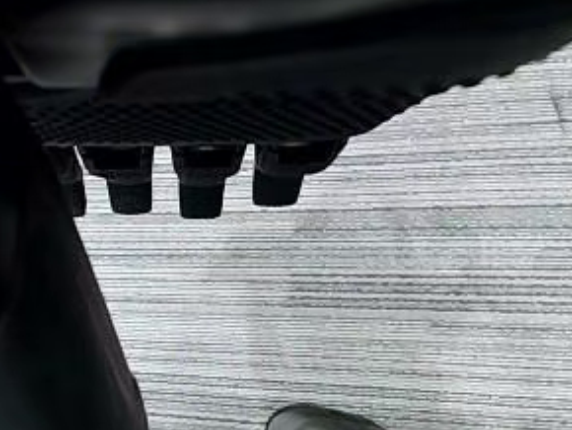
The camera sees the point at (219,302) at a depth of 64 centimetres.
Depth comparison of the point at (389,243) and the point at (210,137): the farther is the point at (389,243).
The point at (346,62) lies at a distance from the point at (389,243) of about 58 centimetres.
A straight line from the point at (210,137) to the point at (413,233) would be 57 centimetres long.
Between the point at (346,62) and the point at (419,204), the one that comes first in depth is the point at (346,62).
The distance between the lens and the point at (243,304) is 64 centimetres.
